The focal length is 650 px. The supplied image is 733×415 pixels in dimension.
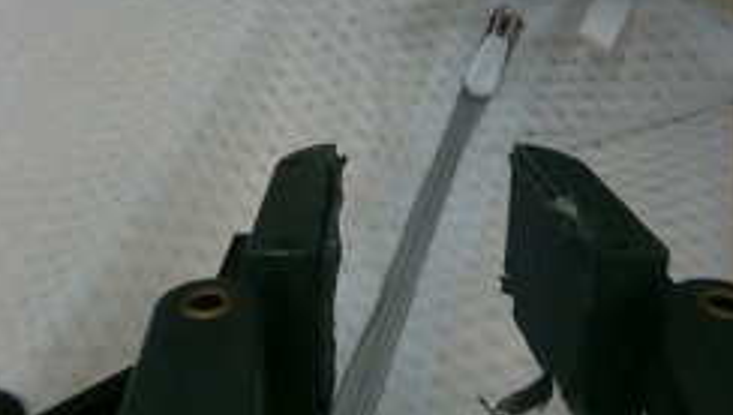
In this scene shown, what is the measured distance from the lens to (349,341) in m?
0.171

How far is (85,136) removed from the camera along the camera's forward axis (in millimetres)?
201

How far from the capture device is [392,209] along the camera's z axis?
0.630 ft

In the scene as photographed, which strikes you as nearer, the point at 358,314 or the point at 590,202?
the point at 590,202

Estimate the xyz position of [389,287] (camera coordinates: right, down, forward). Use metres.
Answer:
(0.006, 0.021, 0.179)

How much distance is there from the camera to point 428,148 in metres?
0.202

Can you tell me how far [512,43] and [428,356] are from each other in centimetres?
10.6

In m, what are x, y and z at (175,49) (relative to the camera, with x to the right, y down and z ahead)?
(-0.066, -0.055, 0.223)

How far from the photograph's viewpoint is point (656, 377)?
72 millimetres

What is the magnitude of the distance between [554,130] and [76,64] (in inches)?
6.30

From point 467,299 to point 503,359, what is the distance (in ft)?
0.060

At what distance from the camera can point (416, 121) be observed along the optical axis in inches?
8.07

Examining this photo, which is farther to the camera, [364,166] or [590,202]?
[364,166]

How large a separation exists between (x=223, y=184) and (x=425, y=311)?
0.069 metres

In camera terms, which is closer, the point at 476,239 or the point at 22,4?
the point at 476,239

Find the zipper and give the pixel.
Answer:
[413, 245]

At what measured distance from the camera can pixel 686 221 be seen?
19.5 cm

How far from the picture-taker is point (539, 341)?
9.0 centimetres
